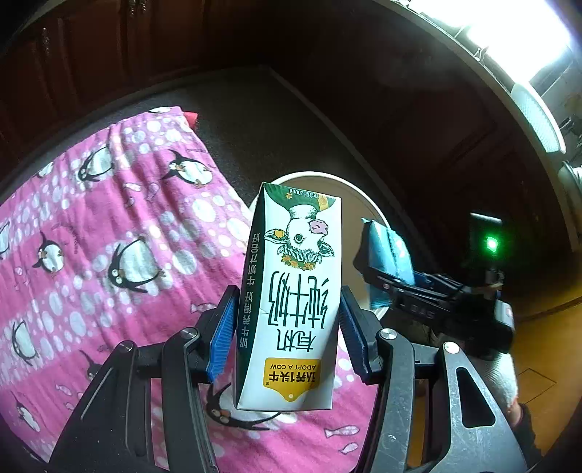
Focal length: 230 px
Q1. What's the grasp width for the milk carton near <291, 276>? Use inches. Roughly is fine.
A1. around 2 in

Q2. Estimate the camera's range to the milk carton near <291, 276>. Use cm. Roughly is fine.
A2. around 10 cm

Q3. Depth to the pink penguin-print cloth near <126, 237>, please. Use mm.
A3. around 165 mm

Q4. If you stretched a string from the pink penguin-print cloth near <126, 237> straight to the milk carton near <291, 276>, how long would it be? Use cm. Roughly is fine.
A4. around 16 cm

